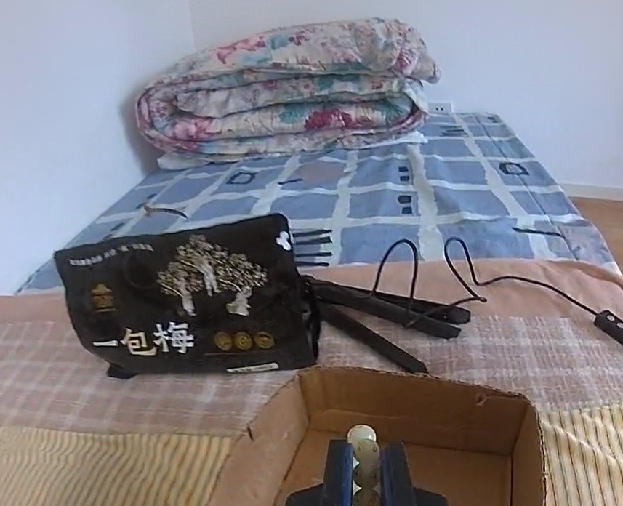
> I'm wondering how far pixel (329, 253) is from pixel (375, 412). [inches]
About 13.3 inches
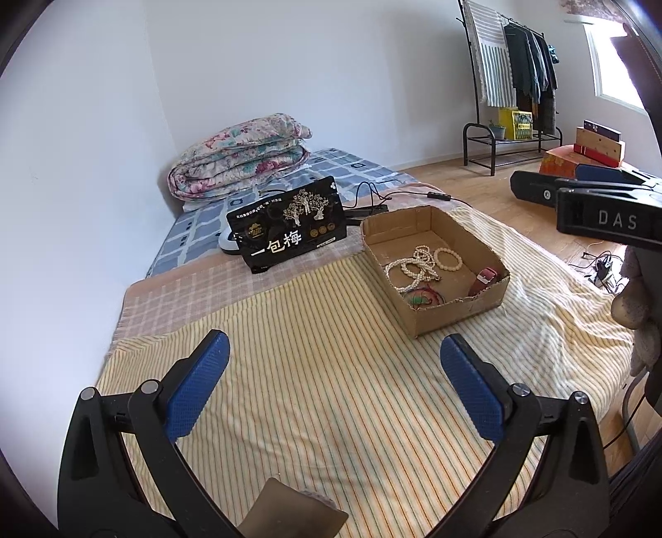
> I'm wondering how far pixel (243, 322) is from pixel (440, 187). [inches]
About 60.4 inches
